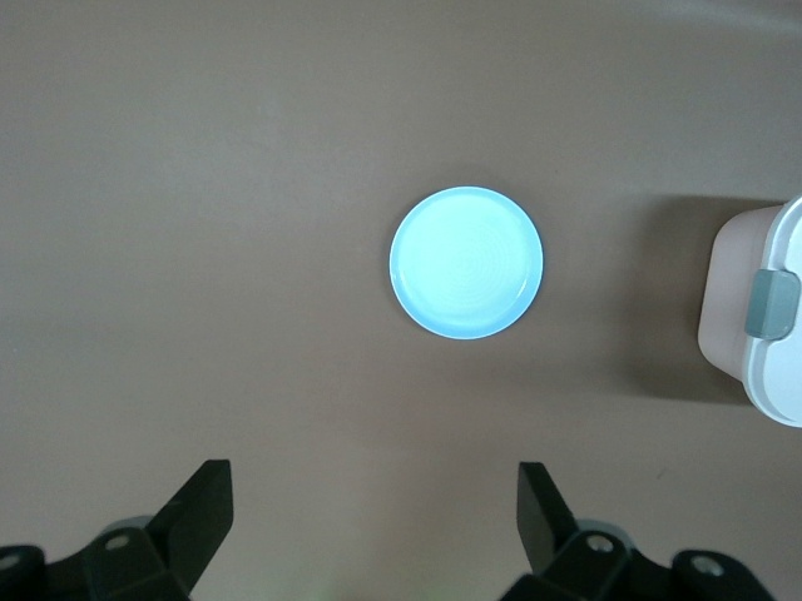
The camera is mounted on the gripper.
Find the distance between the light blue plate and the camera.
60.1 centimeters
What would you say the width of the light blue plate is?
18.6 centimeters
